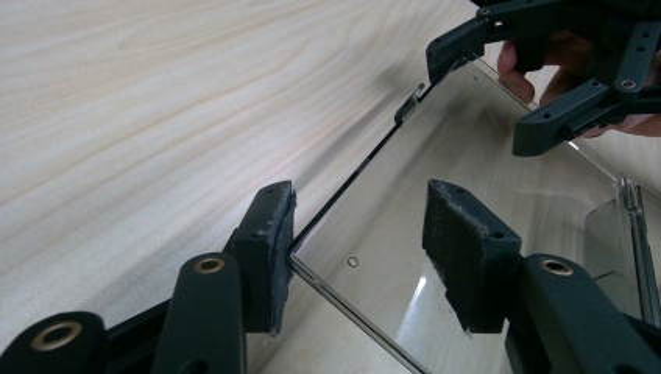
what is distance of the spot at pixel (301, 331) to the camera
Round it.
13 cm
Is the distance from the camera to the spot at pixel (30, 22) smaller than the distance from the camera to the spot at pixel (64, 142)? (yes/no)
no
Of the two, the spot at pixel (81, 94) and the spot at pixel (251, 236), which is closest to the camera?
the spot at pixel (251, 236)
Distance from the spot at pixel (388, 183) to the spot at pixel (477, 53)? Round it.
10 cm
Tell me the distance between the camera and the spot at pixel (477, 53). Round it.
21 cm
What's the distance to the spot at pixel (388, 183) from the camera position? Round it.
19 cm
